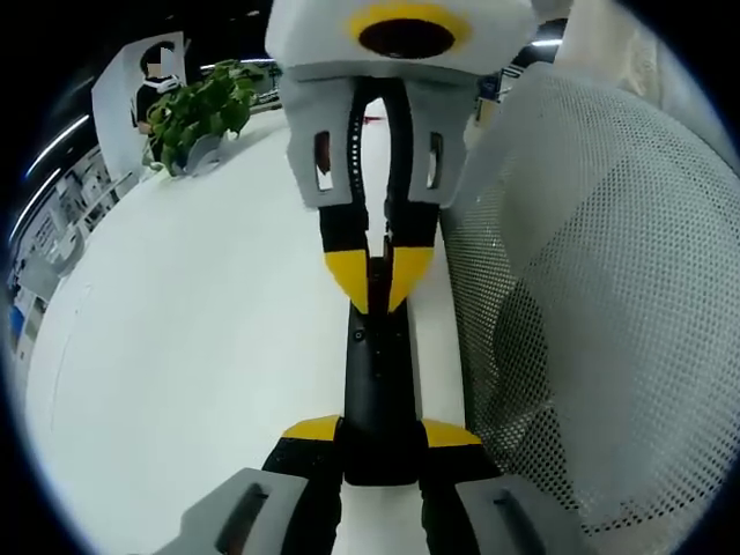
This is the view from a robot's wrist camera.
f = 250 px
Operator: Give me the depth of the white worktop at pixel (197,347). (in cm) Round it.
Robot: Approx. 14 cm
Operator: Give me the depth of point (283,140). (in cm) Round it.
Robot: Approx. 46 cm
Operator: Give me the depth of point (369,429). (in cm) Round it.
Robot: Approx. 10 cm
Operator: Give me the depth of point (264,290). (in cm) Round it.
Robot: Approx. 18 cm
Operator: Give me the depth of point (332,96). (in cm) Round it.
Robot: Approx. 7 cm
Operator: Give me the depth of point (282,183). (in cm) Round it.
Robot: Approx. 30 cm
